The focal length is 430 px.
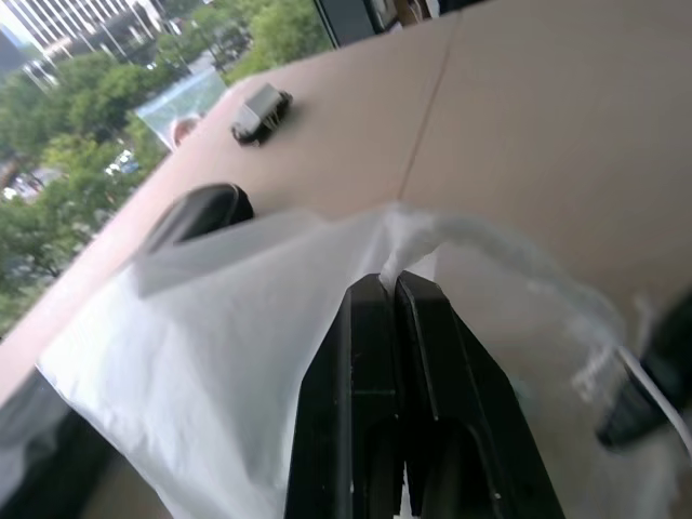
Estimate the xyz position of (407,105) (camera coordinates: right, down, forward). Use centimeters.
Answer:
(5.9, -15.0, 41.2)

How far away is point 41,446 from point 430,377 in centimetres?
25.8

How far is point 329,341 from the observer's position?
74mm

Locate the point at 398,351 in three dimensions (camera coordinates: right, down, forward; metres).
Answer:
(0.009, 0.015, 0.072)

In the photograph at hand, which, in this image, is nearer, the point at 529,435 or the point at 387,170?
the point at 529,435

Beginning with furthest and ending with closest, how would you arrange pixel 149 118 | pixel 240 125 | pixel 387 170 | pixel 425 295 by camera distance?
pixel 149 118
pixel 240 125
pixel 387 170
pixel 425 295

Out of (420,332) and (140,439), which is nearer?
(420,332)

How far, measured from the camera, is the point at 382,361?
0.214 feet

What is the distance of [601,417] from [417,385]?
0.114 m

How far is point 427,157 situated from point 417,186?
0.113 ft

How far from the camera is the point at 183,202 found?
1.276 feet

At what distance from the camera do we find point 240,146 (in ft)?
1.738

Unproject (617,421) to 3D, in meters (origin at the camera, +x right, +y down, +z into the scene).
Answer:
(0.086, 0.050, 0.135)

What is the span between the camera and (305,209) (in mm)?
370

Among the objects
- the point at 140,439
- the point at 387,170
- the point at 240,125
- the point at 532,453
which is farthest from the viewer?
the point at 240,125

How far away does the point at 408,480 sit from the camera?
0.066 metres

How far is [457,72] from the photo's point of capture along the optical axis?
415 mm

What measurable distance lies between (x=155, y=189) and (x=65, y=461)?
399mm

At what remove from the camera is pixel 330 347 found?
72mm

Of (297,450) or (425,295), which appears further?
(425,295)

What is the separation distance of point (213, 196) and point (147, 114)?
25.18 inches

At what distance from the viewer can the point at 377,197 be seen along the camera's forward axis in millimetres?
336
